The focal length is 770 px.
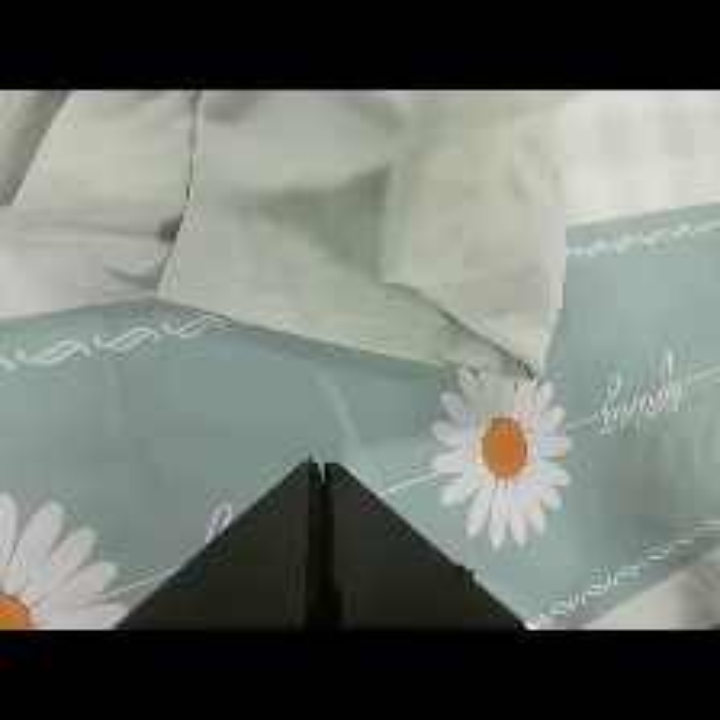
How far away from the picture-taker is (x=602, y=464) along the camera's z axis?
0.529m

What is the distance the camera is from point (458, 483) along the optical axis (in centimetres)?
46.2

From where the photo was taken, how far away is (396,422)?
443mm

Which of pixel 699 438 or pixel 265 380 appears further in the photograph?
pixel 699 438

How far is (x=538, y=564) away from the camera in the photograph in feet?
1.600

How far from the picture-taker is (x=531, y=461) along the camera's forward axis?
1.624ft

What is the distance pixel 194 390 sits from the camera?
1.254 feet

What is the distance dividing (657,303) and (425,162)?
0.744ft

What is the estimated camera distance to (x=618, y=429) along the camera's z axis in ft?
1.778

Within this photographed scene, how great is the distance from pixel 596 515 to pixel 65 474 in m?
0.348

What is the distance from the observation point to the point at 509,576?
47.4 centimetres

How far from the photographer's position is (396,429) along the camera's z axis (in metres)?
0.443

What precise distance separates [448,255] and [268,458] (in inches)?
6.88

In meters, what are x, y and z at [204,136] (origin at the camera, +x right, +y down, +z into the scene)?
(-0.068, -0.122, 0.398)

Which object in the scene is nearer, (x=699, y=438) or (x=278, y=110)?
(x=278, y=110)

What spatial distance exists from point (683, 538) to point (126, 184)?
1.495 ft

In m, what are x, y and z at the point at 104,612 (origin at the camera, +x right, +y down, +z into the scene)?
(-0.104, 0.108, 0.347)

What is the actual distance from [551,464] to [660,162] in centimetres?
26.5

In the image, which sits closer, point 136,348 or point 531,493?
point 136,348

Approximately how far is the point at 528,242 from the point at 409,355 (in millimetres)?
129

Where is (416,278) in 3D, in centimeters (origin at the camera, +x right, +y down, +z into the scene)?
(4.8, -5.6, 46.2)
